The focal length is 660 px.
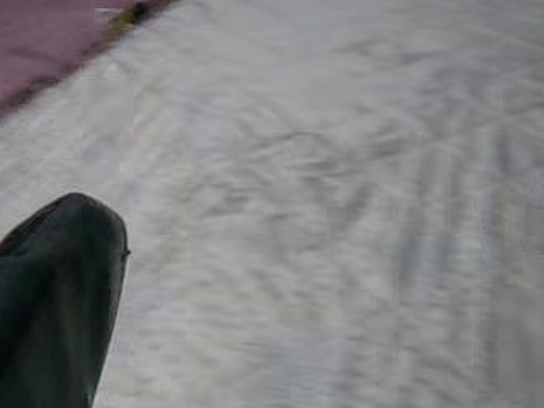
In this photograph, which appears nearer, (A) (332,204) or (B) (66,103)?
(A) (332,204)

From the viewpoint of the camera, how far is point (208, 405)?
429mm

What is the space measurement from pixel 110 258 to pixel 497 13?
1.015 metres

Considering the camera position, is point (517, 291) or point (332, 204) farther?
point (332, 204)

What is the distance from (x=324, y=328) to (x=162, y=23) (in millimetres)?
740

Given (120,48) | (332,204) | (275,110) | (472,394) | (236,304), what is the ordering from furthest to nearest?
1. (120,48)
2. (275,110)
3. (332,204)
4. (236,304)
5. (472,394)

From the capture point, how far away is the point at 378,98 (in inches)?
30.90

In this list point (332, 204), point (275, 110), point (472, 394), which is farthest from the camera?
point (275, 110)

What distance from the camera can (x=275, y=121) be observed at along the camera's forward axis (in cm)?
75.8

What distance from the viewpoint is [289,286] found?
51.8cm

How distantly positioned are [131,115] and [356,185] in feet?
1.034

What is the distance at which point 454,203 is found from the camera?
1.943ft

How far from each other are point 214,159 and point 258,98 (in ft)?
0.482

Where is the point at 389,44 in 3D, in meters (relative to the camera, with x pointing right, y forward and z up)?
(0.163, 0.923, 0.221)

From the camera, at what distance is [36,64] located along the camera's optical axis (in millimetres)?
918

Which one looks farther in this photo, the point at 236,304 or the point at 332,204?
the point at 332,204

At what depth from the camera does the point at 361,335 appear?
467mm

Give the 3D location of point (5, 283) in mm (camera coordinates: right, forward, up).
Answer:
(-28, 71, -8)

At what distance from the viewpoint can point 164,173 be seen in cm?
68.1

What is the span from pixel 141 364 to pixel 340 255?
0.181 m

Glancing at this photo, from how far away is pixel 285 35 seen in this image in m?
0.987

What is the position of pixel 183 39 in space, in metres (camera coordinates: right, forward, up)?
(-0.133, 1.001, 0.245)

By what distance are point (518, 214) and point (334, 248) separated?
0.545 feet
